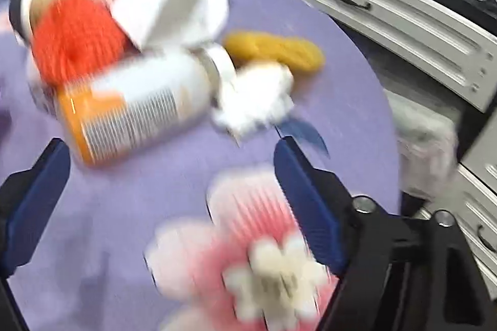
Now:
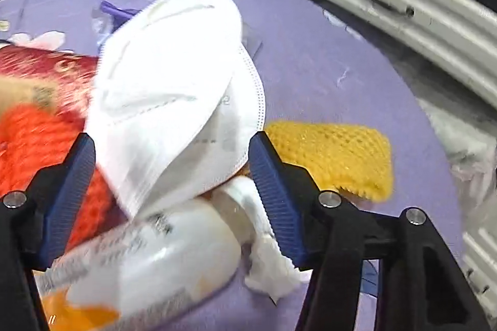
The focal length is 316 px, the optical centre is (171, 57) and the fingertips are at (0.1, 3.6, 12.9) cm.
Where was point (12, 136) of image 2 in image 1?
[62, 8]
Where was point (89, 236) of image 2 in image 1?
[110, 61]
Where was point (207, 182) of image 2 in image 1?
[190, 38]
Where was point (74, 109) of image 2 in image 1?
[104, 1]
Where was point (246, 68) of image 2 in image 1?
out of view
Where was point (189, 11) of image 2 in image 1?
out of view
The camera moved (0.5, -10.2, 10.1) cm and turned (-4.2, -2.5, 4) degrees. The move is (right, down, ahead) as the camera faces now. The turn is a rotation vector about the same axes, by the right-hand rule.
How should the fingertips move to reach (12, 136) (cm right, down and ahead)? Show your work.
Same point in image 1: (62, 8)
Lens distortion: too large to triangulate
Estimated depth ≈ 16.0 cm
Right of the camera ≈ -9.1 cm
Down from the camera ≈ 4.5 cm
From the fingertips = (right, down, depth) - fingertips = (-9.1, 4.5, 16.0) - (0.1, 3.6, 12.9) = (-9.2, 0.9, 3.1) cm
If I closed now, would that point be between the fingertips? no
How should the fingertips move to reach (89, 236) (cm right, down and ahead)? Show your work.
Same point in image 1: (110, 61)
Lens distortion: too large to triangulate
Estimated depth ≈ 14.3 cm
Right of the camera ≈ -4.3 cm
Down from the camera ≈ 9.4 cm
From the fingertips = (right, down, depth) - fingertips = (-4.3, 9.4, 14.3) - (0.1, 3.6, 12.9) = (-4.4, 5.8, 1.4) cm
If I closed now, would that point be between the fingertips? no
